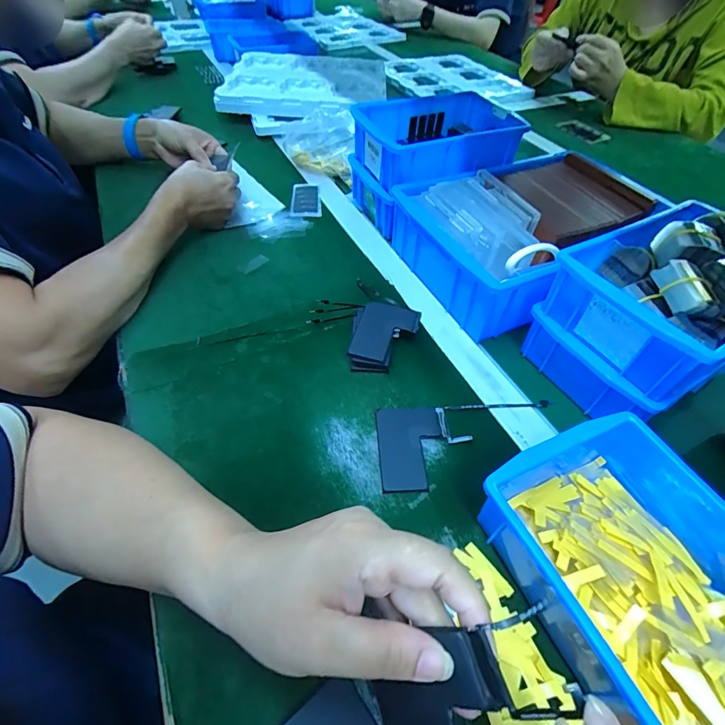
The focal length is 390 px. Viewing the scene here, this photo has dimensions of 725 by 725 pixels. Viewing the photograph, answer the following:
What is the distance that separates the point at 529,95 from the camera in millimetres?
952

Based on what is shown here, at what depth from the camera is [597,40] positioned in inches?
31.52

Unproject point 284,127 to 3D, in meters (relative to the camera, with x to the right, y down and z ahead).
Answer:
(-0.138, -0.415, 0.696)

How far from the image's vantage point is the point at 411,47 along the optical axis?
1.312 m

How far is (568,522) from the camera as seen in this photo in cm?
27.3

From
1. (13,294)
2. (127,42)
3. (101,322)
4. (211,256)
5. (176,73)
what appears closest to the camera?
(13,294)

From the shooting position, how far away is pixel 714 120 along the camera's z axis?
81.6 centimetres

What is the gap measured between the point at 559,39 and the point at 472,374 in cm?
96.1

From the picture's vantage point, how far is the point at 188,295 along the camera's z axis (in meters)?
0.448

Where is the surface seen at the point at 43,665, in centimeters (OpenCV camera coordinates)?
(-16.7, 15.9, 20.7)

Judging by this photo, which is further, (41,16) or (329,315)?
(41,16)

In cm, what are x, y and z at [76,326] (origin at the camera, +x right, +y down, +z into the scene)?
(-26.2, -3.3, 36.1)

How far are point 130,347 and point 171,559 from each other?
0.266m

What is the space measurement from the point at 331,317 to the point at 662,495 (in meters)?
0.326

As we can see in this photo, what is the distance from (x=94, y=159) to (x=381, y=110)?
0.477 m

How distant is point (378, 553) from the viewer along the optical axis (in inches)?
6.42

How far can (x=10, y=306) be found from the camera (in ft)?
1.083

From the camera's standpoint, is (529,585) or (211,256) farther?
(211,256)

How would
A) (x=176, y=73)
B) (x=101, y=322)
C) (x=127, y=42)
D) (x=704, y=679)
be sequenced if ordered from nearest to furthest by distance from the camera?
(x=704, y=679), (x=101, y=322), (x=127, y=42), (x=176, y=73)

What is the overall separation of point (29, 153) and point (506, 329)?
0.568 m

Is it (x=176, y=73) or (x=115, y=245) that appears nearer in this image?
(x=115, y=245)

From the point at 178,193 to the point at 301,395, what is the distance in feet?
0.981

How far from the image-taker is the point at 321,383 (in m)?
0.378
